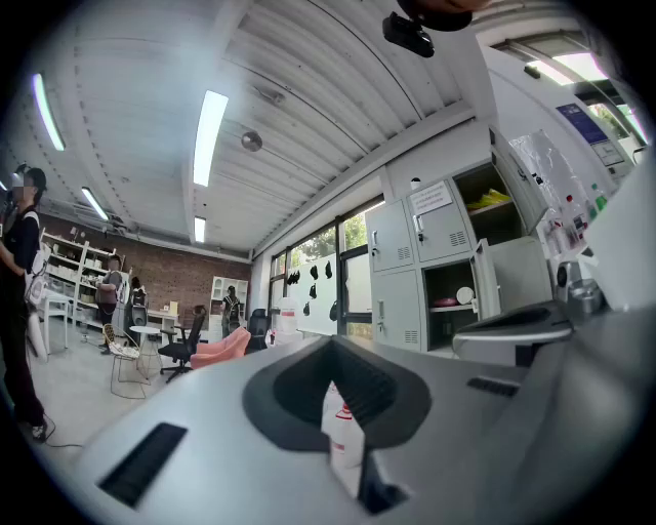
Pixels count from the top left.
Input: Please report the distance between the lens and the spot at pixel (433, 340). Write numbers in words.
Output: Sixty-seven centimetres.
Input: What depth does the camera see the spot at pixel (440, 252) at? Write numbers in words.
Output: Sixty-six centimetres.
Input: What's the camera's distance to the spot at pixel (186, 231)? Write numbers in words.
Output: Two hundred eighty-nine centimetres.
Input: Need depth of the spot at pixel (185, 240) from the camera. Write numbers in words.
Output: Three hundred nineteen centimetres.
